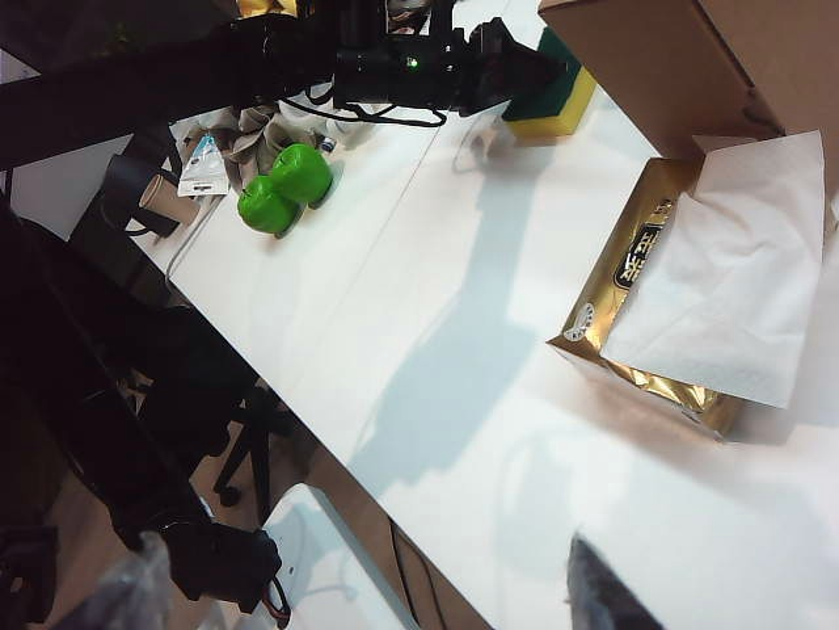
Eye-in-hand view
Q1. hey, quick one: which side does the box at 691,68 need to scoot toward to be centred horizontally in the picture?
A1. left

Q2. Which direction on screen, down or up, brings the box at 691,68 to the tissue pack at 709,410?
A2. down

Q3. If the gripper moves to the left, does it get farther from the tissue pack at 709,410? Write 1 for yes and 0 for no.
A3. 1

